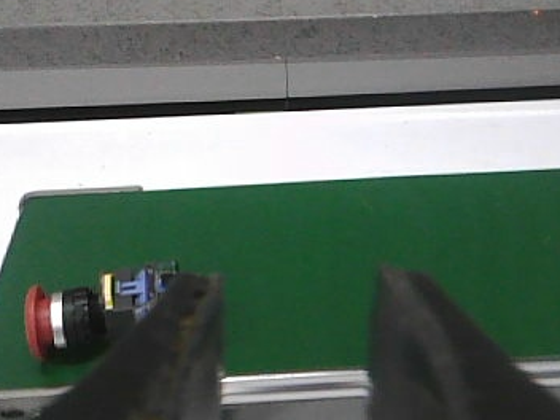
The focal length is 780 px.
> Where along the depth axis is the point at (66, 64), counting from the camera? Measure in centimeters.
65.6 cm
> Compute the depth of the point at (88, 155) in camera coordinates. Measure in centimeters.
65.6 cm
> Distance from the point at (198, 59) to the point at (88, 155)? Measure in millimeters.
122 mm
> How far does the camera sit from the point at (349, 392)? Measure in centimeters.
40.4 cm
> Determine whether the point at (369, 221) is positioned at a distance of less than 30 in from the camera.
yes
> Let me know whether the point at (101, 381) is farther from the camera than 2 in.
yes
